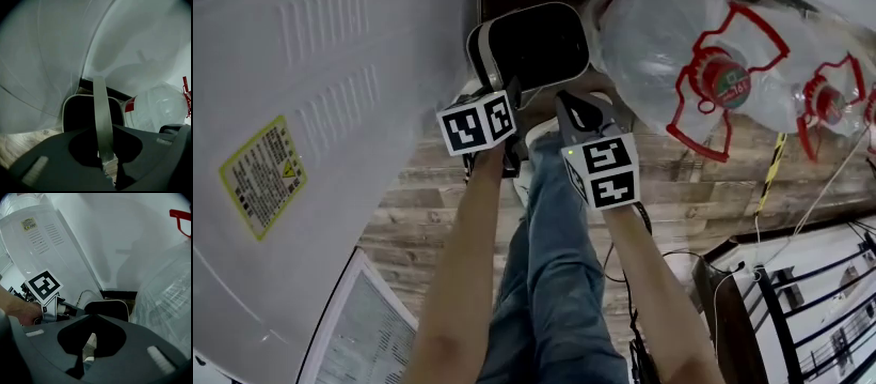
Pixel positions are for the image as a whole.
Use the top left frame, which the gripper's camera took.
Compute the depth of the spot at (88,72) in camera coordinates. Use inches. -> 12.6 inches
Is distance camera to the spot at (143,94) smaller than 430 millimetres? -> yes
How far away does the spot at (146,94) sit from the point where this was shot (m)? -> 0.186 metres
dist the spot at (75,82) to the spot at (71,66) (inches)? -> 4.9 inches
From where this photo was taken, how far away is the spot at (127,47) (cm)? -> 16.0 centimetres
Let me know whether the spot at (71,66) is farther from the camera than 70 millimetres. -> yes
